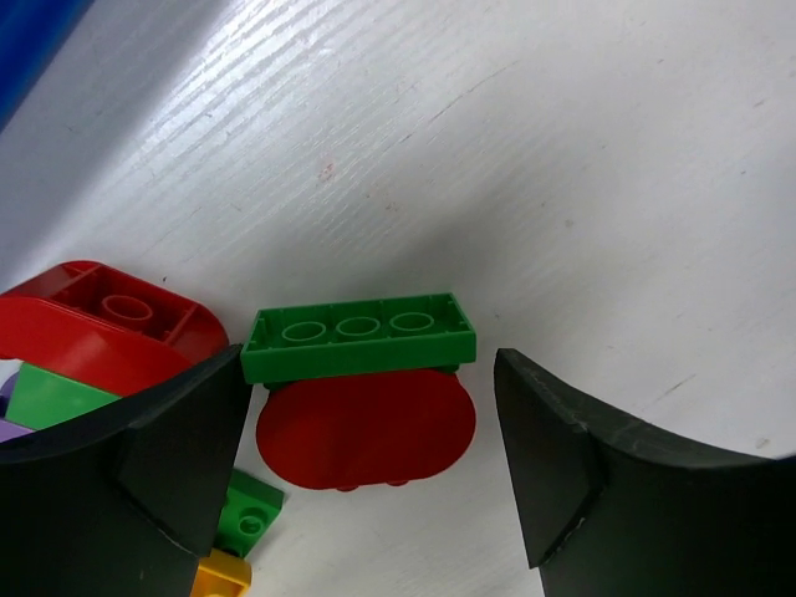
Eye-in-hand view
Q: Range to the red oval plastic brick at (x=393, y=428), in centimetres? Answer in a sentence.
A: The distance from the camera to the red oval plastic brick at (x=393, y=428) is 14.1 cm.
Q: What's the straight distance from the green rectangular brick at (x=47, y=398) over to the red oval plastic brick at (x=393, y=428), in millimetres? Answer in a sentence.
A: The segment joining the green rectangular brick at (x=47, y=398) and the red oval plastic brick at (x=393, y=428) has a length of 93 mm.
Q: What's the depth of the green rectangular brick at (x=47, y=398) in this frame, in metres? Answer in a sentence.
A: Measured from the camera, the green rectangular brick at (x=47, y=398) is 0.128 m away.
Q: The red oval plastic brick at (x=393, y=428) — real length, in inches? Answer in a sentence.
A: Lengthwise, the red oval plastic brick at (x=393, y=428) comes in at around 2.5 in.
